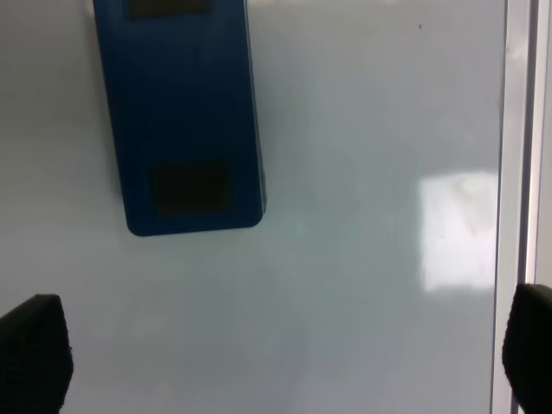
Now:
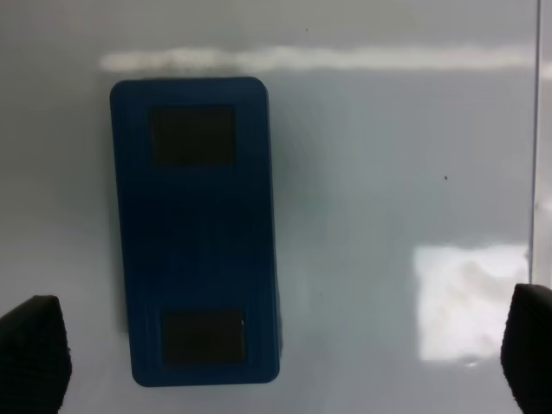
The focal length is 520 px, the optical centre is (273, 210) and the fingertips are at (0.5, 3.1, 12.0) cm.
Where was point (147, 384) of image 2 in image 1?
[142, 232]
